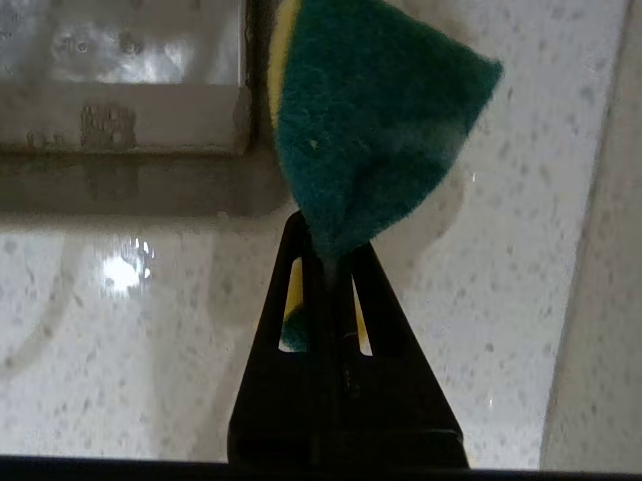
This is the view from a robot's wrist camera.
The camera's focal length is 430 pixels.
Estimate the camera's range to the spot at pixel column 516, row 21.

0.14 m.

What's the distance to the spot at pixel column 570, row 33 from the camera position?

0.15 m.

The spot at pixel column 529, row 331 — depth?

0.17 m.

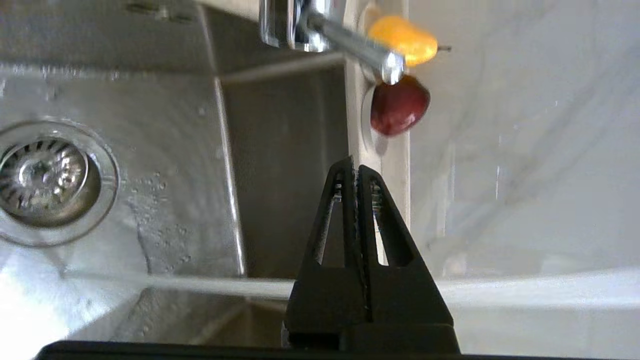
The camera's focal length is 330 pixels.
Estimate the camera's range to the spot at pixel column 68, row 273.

0.32 m.

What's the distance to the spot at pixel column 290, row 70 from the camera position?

0.46 m.

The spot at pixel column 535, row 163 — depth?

0.50 m.

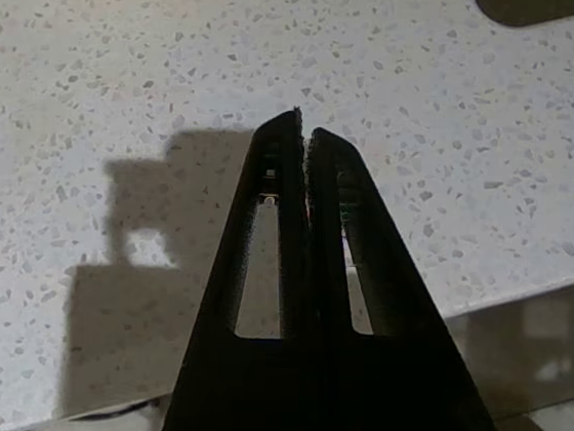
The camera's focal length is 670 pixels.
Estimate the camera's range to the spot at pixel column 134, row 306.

0.24 m.

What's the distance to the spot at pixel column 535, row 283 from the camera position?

0.25 m.

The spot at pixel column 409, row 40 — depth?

0.27 m.

